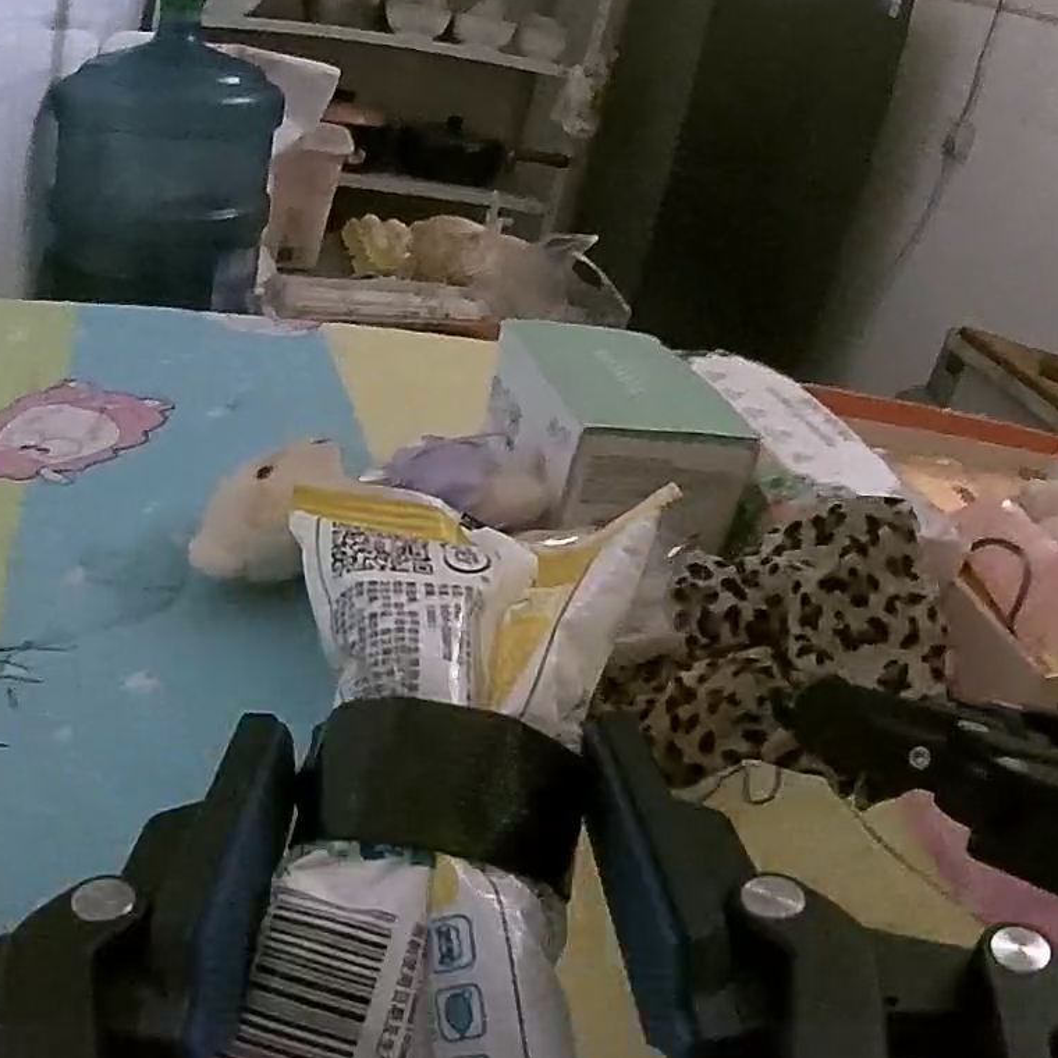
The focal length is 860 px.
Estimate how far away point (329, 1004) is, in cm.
8.2
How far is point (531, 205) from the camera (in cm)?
197.3
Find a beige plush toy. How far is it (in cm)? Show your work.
Location: (244, 542)
Edge pixels: (231, 579), (304, 439)
Span in pixels = sqrt((304 - 231)^2 + (579 - 439)^2) = 158 px
Physical span: about 4.7 cm
Depth = focal length * physical span / span in pixels = 860 * 4.7 / 158 = 25.6 cm
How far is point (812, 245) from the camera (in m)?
1.976
